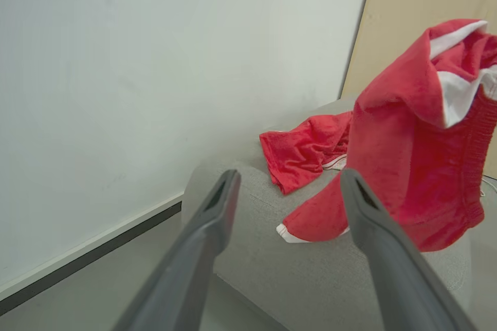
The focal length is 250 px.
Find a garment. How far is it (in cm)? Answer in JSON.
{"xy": [427, 109], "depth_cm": 15.0}
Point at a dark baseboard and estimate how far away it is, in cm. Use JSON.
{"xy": [67, 270], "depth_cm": 57.1}
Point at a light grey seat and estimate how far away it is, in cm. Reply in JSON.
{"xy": [304, 281], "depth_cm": 40.8}
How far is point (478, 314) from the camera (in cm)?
65.7
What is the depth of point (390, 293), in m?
0.07
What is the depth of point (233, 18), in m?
0.72
